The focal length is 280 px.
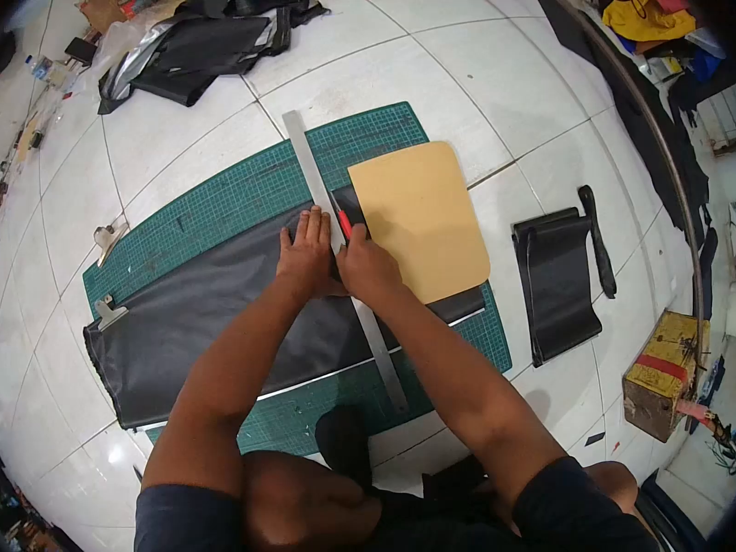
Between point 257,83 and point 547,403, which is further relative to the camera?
point 547,403

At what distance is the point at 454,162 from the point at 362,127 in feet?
0.613

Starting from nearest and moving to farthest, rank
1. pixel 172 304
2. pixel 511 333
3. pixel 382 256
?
pixel 382 256, pixel 172 304, pixel 511 333

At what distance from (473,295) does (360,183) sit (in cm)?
29.0

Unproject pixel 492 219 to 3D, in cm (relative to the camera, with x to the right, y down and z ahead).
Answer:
(24.8, -11.4, 51.9)

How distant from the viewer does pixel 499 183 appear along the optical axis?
0.519 m

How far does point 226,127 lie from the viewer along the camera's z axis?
1.555ft

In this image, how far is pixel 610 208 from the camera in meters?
0.528

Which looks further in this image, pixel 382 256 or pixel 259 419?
pixel 259 419

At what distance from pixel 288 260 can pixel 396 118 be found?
0.352m

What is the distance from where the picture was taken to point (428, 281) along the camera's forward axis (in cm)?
49.9

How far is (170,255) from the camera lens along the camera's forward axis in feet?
1.543

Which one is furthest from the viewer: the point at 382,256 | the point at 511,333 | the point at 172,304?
the point at 511,333

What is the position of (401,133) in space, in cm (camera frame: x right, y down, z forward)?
(6.7, -27.6, 49.7)

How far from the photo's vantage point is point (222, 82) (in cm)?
46.5

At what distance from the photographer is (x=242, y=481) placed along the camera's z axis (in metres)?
0.169

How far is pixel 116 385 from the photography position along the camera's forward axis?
1.497ft

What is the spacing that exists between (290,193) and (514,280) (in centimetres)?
46.7

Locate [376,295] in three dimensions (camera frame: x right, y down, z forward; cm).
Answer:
(1.1, 2.5, 36.8)

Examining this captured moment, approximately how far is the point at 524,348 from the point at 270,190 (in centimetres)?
60.8

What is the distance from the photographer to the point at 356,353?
49.8 cm

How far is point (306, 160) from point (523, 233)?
17.57 inches

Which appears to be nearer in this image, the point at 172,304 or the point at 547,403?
the point at 172,304
